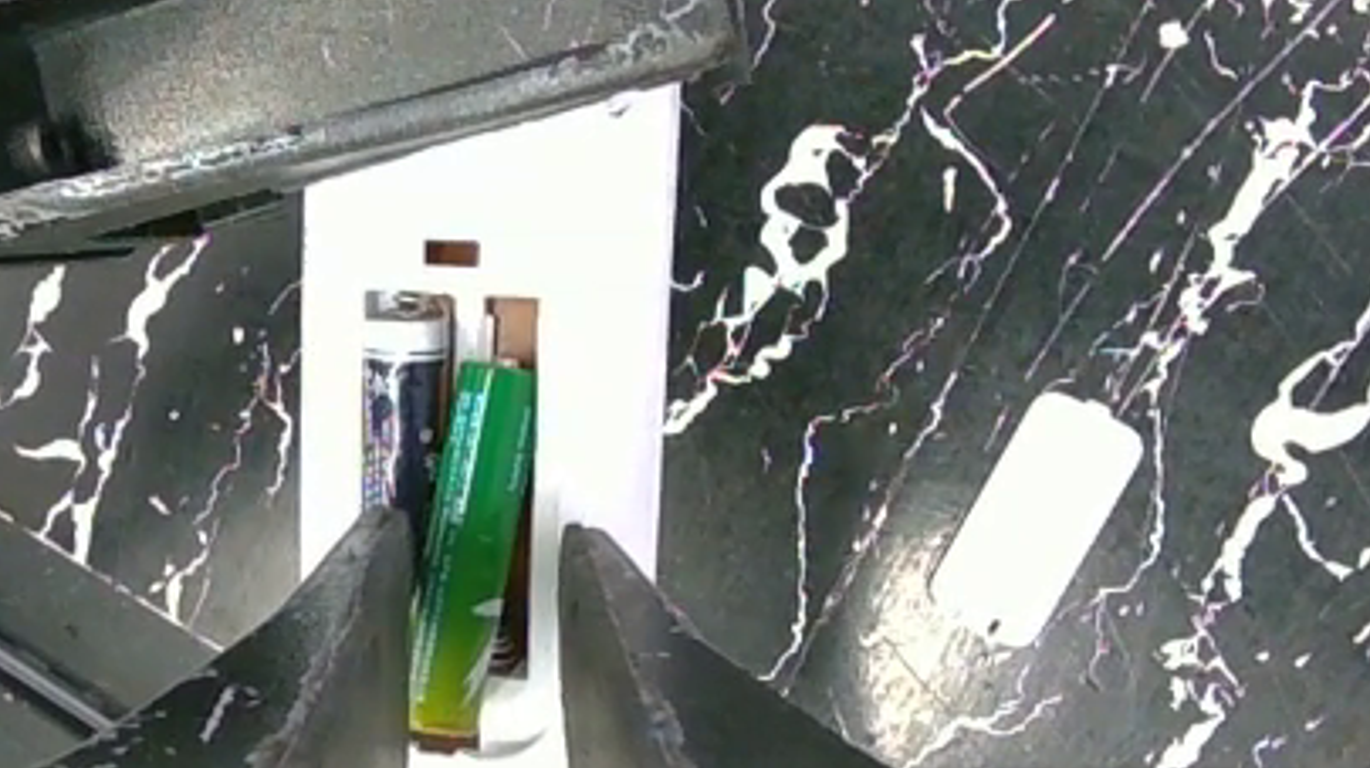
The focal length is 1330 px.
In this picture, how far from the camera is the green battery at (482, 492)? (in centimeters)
about 15.1 cm
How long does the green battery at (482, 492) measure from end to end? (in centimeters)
about 4.7 cm
